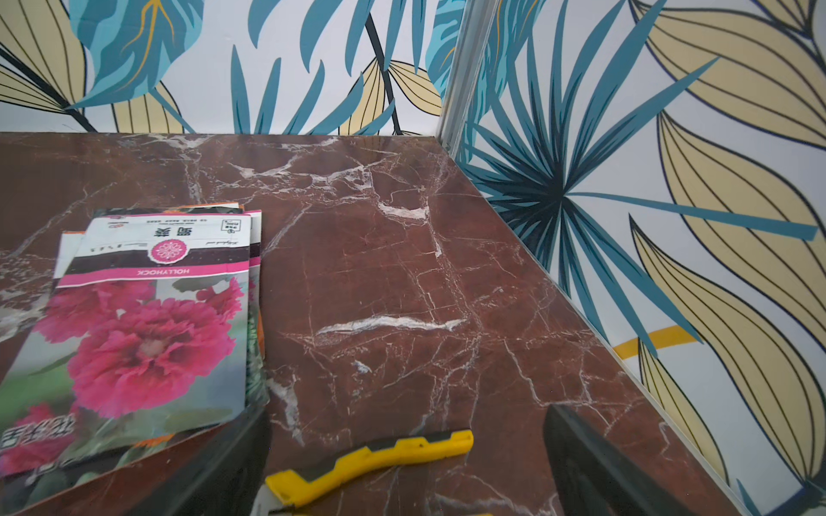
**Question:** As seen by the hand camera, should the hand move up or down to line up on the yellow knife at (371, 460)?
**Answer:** Looks like down.

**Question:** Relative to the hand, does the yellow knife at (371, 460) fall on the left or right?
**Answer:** Left for the yellow knife at (371, 460).

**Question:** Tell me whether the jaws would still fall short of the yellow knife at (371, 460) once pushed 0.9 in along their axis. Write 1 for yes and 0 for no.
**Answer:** 1

